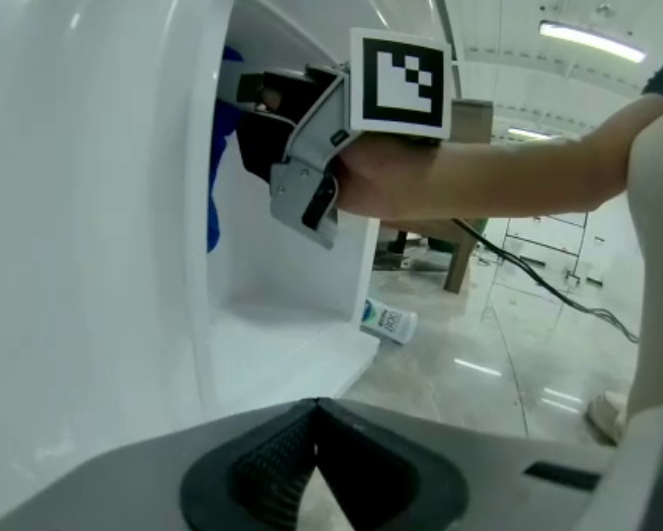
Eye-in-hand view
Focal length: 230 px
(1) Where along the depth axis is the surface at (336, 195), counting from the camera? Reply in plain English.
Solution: In this image, the depth of the surface at (336, 195) is roughly 175 mm.
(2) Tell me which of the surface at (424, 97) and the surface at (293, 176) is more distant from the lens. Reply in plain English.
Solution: Between the surface at (424, 97) and the surface at (293, 176), the one lying at greater depth is the surface at (293, 176).
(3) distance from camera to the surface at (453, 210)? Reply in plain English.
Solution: The distance between the lens and the surface at (453, 210) is 164 mm.
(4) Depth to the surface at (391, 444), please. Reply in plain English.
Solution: The camera is separated from the surface at (391, 444) by 61 mm.
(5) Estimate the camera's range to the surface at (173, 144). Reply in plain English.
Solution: The scene depth at the surface at (173, 144) is 85 mm.
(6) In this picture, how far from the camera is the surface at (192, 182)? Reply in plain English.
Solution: In this image, the depth of the surface at (192, 182) is roughly 100 mm.
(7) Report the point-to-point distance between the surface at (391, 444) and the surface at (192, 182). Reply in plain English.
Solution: Measured point to point, the surface at (391, 444) and the surface at (192, 182) are 135 mm apart.
